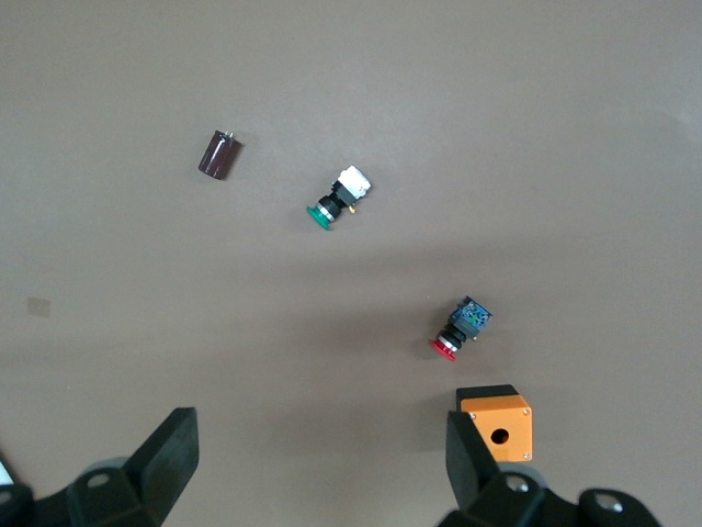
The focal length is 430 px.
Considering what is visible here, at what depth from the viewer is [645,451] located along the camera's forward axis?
575mm

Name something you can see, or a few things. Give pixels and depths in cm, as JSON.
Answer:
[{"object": "orange box", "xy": [496, 422], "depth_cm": 50.5}]

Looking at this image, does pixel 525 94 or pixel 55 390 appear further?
pixel 55 390

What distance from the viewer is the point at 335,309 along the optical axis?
55.0cm

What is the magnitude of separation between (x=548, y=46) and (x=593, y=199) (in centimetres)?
18.9

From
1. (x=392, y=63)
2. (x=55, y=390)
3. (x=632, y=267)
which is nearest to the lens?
(x=392, y=63)

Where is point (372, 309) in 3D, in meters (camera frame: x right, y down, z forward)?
(0.024, 0.056, 0.549)

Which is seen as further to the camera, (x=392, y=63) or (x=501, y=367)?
(x=501, y=367)

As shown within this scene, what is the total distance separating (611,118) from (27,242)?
2.439 ft

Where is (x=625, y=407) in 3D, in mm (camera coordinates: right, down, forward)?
(366, 192, 566)

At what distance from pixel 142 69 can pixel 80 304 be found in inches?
12.18

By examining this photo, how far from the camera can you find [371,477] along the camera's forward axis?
59.0 cm

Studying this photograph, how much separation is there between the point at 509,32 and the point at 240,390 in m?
0.557

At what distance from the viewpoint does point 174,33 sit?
49.5 centimetres

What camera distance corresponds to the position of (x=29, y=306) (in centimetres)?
55.7

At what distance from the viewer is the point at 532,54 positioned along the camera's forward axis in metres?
0.492

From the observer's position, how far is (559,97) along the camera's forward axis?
1.640 feet

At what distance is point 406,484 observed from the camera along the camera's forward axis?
59.1 cm
